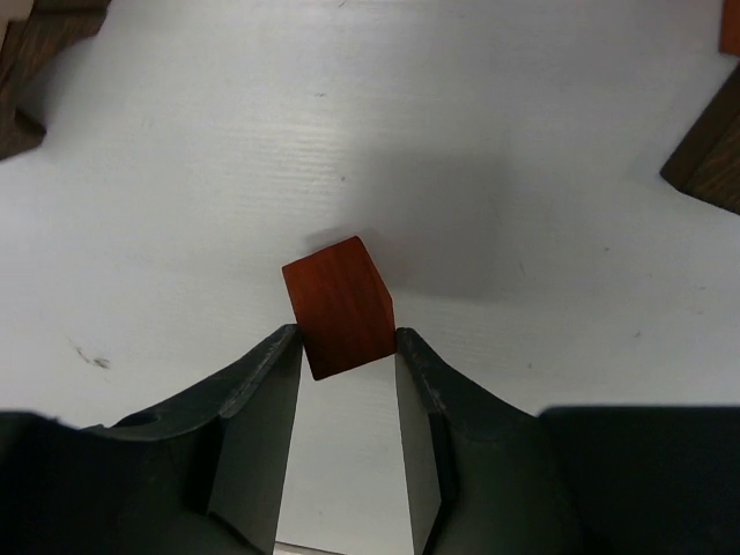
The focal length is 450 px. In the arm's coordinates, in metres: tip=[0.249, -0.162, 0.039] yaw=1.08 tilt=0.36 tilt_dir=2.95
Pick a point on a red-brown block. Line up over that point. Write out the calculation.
Red-brown block: pixel (340, 297)
Spot straight below the gripper: (348, 336)
Error right in the image ≈ -0.003 m
Error up in the image ≈ 0.013 m
Image right, in the arm's axes = (cos(yaw), sin(yaw)) = (cos(1.08), sin(1.08)) = (0.471, 0.882)
Image up, in the arm's axes = (-sin(yaw), cos(yaw)) = (-0.882, 0.471)
Move = error right × image right + error up × image up = -0.003 × (0.471, 0.882) + 0.013 × (-0.882, 0.471) = (-0.013, 0.003) m
New position = tip + move = (0.249, -0.162) + (-0.013, 0.003) = (0.236, -0.159) m
Length of the move = √((-0.013)² + 0.003²) = 0.013 m
Lined up already (within 0.02 m)? 0.013 < 0.02, so yes
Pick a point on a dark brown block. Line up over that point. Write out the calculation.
Dark brown block: pixel (702, 168)
Spot straight below the gripper: (348, 336)
Error right in the image ≈ 0.092 m
Error up in the image ≈ 0.058 m
Image right, in the arm's axes = (cos(yaw), sin(yaw)) = (cos(1.08), sin(1.08)) = (0.471, 0.882)
Image up, in the arm's axes = (-sin(yaw), cos(yaw)) = (-0.882, 0.471)
Move = error right × image right + error up × image up = 0.092 × (0.471, 0.882) + 0.058 × (-0.882, 0.471) = (-0.008, 0.108) m
New position = tip + move = (0.249, -0.162) + (-0.008, 0.108) = (0.241, -0.054) m
Length of the move = √((-0.008)² + 0.108²) = 0.108 m
Lined up already (within 0.02 m)? 0.108 ≥ 0.02, so no
